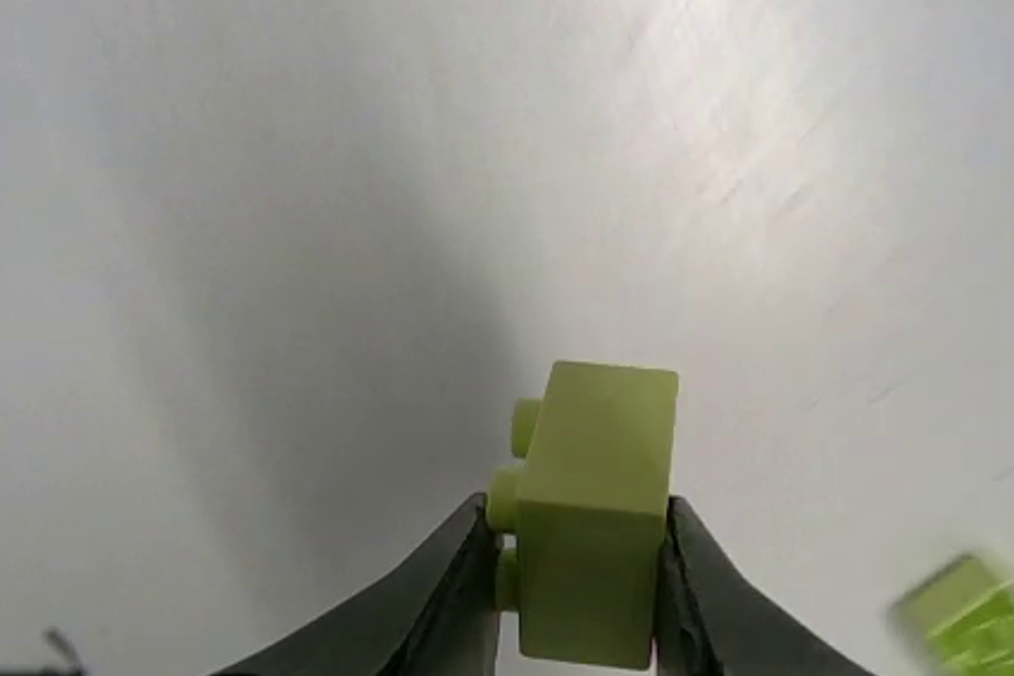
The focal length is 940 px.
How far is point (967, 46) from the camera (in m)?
0.255
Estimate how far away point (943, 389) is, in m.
0.281
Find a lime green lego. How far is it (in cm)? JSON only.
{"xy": [596, 484], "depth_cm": 12.2}
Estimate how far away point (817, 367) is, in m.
0.276
